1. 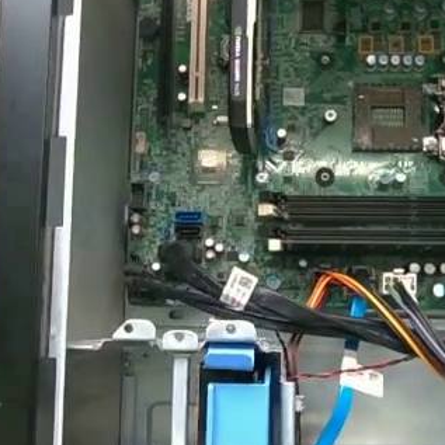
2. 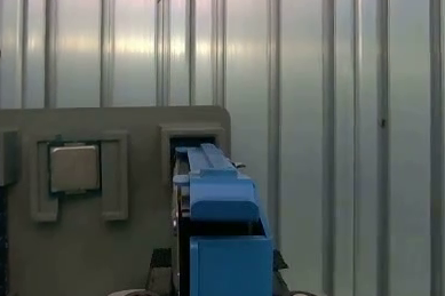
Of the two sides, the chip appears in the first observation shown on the right.
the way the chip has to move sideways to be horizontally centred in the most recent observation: right.
